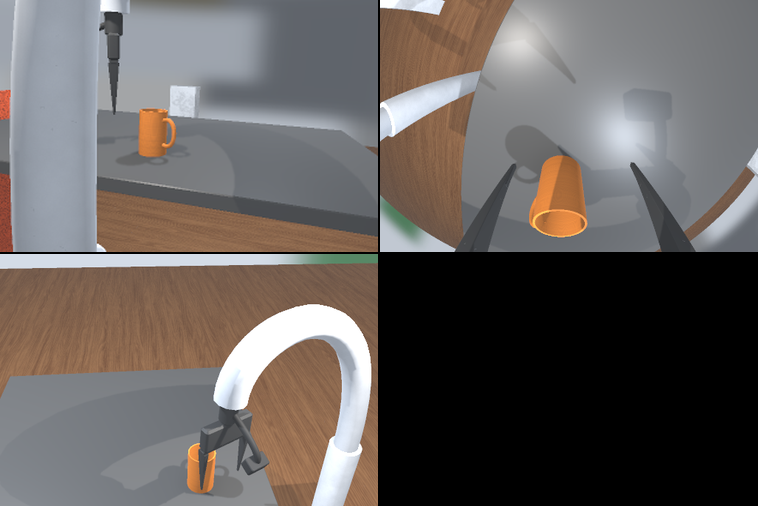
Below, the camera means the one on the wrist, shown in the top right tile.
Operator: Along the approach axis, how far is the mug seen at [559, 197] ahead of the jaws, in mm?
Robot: 13 mm
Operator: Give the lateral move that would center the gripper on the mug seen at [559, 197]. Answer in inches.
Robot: 0.6 in to the left
